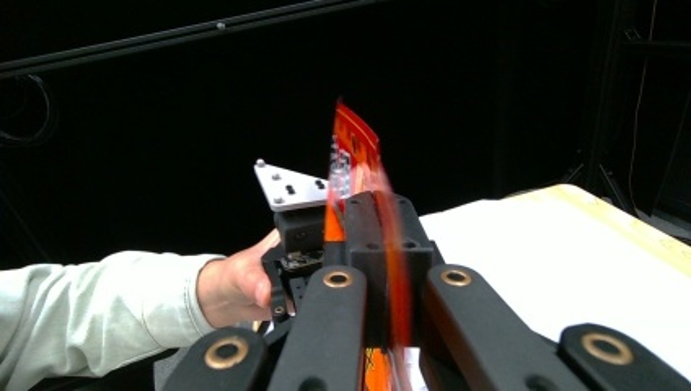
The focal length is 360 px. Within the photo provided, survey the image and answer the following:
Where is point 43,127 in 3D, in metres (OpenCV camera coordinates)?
(-0.975, -0.218, 1.135)

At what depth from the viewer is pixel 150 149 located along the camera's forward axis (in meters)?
1.216

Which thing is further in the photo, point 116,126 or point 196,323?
point 116,126

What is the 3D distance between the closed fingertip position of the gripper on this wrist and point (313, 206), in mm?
143

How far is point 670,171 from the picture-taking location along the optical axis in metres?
1.388

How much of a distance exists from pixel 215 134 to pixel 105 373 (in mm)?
936

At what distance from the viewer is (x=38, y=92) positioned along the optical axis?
43.24 inches

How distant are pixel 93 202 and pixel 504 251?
53.87 inches

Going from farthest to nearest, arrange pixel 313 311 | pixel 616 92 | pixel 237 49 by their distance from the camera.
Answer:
pixel 616 92
pixel 237 49
pixel 313 311

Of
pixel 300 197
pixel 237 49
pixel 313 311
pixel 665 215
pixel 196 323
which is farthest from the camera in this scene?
pixel 665 215

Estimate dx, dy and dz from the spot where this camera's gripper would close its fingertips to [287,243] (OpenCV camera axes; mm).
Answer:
(-50, 28, 142)

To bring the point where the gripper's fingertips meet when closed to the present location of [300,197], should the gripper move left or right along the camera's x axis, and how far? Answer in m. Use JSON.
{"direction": "left", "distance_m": 0.040}

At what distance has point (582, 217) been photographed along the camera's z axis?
546 millimetres

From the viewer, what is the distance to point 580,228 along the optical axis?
1.708ft

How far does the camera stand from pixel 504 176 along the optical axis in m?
1.498

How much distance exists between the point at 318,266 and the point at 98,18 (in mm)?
1214

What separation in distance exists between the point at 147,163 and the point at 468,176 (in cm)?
123.0

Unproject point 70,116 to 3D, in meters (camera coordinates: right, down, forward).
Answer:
(-0.887, -0.256, 1.138)

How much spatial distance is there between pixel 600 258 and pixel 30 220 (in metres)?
1.637

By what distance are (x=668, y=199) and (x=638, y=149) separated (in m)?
0.281

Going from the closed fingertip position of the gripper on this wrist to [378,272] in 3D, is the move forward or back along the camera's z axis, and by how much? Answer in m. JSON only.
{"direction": "back", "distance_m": 0.033}

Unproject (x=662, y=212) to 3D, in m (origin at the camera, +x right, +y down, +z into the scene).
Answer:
(1.316, 0.071, 1.458)

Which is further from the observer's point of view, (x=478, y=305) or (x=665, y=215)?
(x=665, y=215)

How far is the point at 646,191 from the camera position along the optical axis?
4.723ft

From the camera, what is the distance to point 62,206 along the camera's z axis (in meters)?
1.257

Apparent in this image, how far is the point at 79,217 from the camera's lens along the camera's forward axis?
128.3 cm

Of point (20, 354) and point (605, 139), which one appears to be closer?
point (20, 354)
